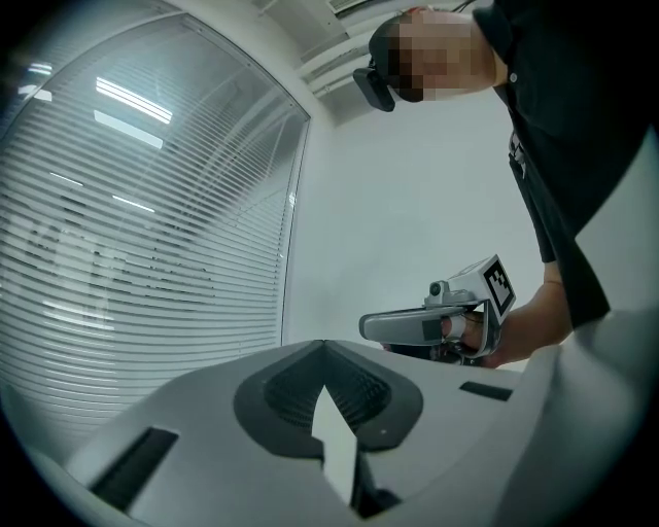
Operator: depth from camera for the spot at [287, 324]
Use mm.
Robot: 632 millimetres
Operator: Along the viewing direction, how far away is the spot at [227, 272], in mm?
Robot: 441 millimetres
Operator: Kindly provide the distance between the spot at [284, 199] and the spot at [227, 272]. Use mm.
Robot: 443 millimetres
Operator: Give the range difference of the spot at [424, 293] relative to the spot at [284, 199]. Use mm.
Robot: -185 millimetres
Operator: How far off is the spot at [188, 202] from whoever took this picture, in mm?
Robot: 344 millimetres
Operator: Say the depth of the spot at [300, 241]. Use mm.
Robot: 732 millimetres
